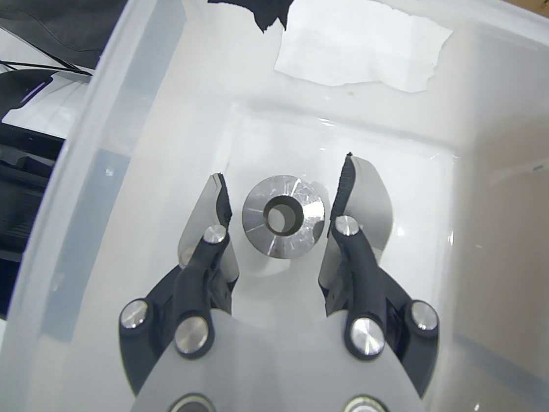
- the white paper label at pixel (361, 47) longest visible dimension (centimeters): 7.0
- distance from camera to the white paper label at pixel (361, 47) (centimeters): 10.4
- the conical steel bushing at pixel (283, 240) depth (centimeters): 10.5
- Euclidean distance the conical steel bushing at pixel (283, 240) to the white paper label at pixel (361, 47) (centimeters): 9.4
